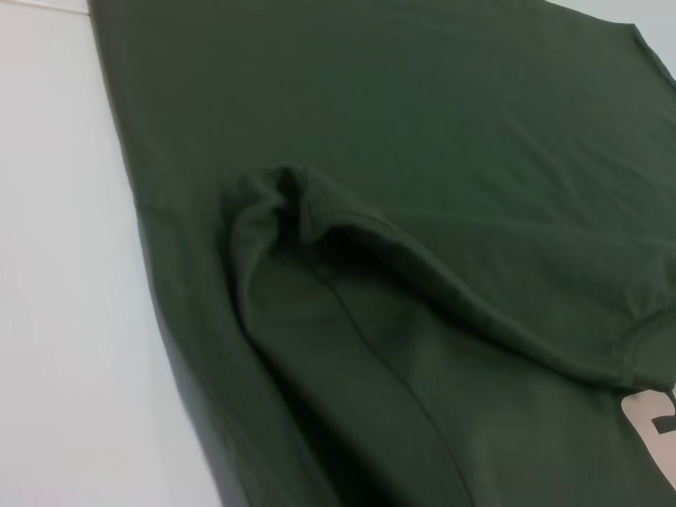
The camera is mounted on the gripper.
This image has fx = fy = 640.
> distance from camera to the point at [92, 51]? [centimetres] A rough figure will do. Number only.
27
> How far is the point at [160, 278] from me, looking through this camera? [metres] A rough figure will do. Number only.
0.22
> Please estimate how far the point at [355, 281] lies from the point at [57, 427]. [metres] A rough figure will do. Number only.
0.12
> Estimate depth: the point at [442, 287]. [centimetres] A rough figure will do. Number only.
26
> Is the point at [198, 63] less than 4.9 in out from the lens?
No
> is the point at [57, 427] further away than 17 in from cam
No
